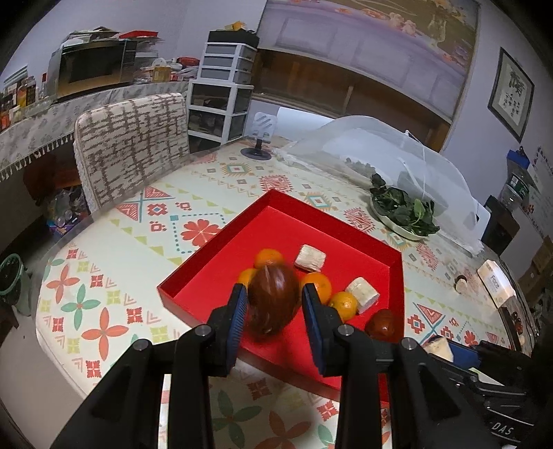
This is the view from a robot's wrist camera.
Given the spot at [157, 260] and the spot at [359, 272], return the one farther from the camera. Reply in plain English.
The spot at [359, 272], it's more distant.
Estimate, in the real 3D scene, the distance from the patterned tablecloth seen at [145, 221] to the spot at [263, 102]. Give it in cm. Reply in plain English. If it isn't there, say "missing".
Around 149.6 centimetres.
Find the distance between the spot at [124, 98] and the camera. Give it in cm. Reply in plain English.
Looks like 74.5 centimetres.
